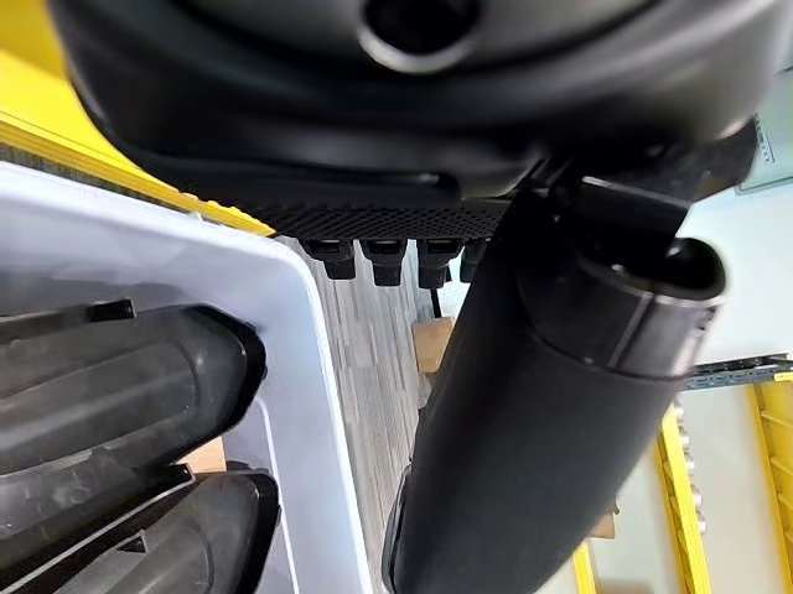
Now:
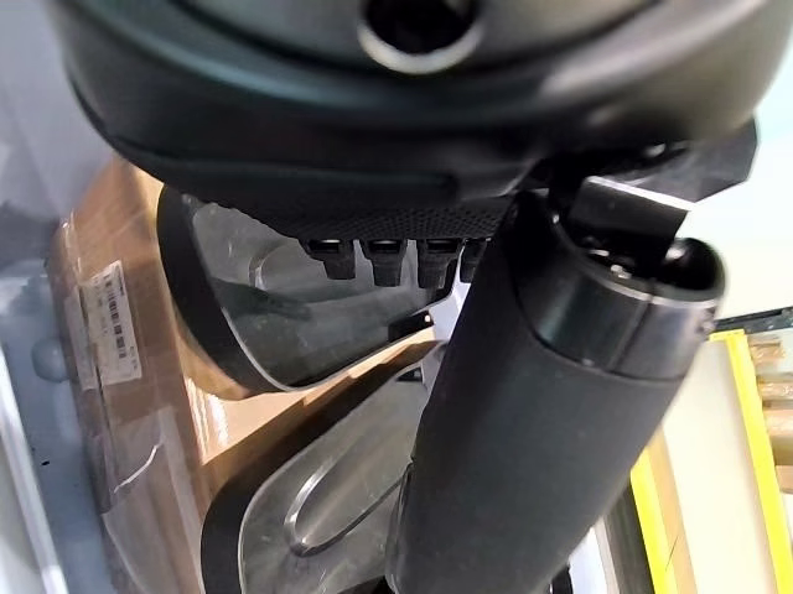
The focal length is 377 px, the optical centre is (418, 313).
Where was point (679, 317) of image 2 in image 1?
on the gripper
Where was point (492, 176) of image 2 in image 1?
on the gripper
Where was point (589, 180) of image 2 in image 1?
on the gripper
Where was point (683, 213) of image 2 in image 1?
on the gripper
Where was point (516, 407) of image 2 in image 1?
on the gripper
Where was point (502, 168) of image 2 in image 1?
on the gripper
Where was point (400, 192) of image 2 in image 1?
on the gripper
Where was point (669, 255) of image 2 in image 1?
on the gripper
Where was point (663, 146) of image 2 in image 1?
on the gripper
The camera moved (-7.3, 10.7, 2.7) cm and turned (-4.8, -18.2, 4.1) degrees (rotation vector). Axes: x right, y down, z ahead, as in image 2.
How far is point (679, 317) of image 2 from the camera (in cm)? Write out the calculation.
In image 1: it moves with the camera, so can't triangulate
Estimated depth ~ 5.2 cm
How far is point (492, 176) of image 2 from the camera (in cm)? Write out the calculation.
In image 1: it moves with the camera, so can't triangulate
Estimated depth ~ 5.5 cm
